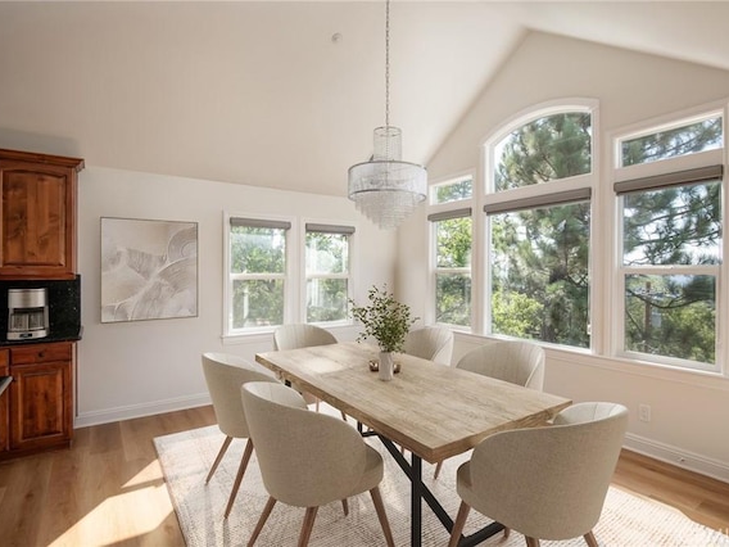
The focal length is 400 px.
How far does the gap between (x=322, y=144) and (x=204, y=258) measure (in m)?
1.71

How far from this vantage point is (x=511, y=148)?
4059mm

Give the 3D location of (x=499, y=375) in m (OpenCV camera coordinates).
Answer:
(0.91, 0.68, 2.65)

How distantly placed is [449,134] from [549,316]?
235 cm

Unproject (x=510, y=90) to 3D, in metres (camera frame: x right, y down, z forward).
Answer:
(1.47, -1.85, 4.01)

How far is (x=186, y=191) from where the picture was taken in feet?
13.3

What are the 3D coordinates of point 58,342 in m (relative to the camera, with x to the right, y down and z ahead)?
(-2.28, 0.51, 3.05)

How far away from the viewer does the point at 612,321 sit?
3.19 meters

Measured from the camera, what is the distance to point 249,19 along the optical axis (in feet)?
9.86

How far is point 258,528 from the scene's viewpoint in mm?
1853

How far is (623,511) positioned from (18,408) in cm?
405

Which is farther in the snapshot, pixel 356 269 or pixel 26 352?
pixel 356 269

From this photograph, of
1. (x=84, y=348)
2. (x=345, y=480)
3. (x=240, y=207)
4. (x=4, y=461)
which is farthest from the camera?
(x=240, y=207)

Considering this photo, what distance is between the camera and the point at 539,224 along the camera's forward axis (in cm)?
379

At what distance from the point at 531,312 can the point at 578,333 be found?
1.59ft

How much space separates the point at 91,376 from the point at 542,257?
4.28 meters

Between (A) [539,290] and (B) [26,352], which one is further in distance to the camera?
(A) [539,290]

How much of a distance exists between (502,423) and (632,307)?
2.16 meters

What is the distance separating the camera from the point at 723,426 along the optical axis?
260cm

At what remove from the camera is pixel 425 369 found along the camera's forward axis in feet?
8.42

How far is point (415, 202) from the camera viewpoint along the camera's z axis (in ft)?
8.50

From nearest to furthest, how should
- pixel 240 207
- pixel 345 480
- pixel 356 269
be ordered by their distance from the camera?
pixel 345 480 < pixel 240 207 < pixel 356 269
